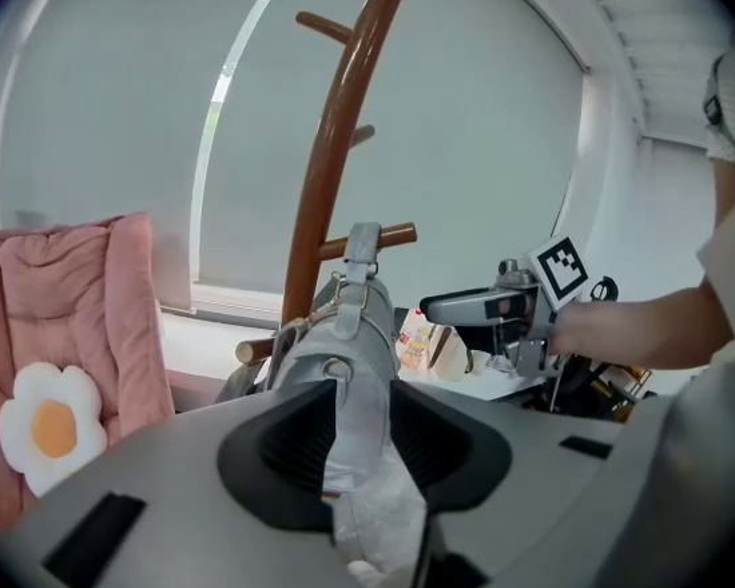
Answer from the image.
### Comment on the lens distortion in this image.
Strong wide-angle, fisheye-like curvature

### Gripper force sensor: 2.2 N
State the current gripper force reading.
The gripper force reading is 2.2 N.

### Depth reading at the coat rack @ (344, 132)?
Roughly 0.140 m.

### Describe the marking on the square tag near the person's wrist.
Black-and-white blocky marker pattern

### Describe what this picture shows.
A gripper with black jaws is at a grey bag hanging from a brown wooden stand with pegs, with a pink cushioned chair on the left and a person's arm and another gripper device on the right.

